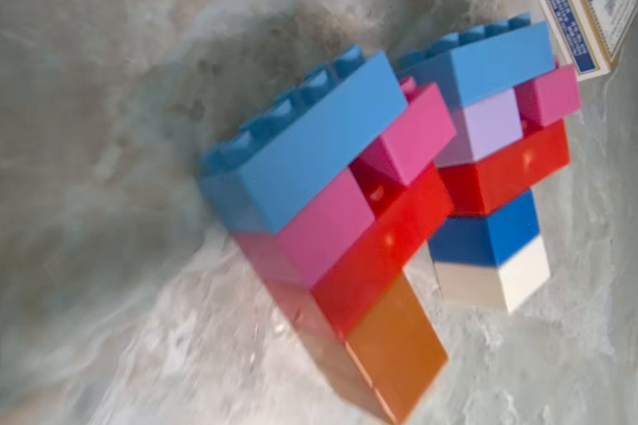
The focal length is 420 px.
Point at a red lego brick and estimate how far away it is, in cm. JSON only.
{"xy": [486, 184], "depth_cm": 16.3}
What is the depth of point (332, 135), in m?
0.13
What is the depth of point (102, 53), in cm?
12.4
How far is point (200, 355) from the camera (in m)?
0.14
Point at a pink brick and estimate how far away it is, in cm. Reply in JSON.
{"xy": [549, 95], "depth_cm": 18.2}
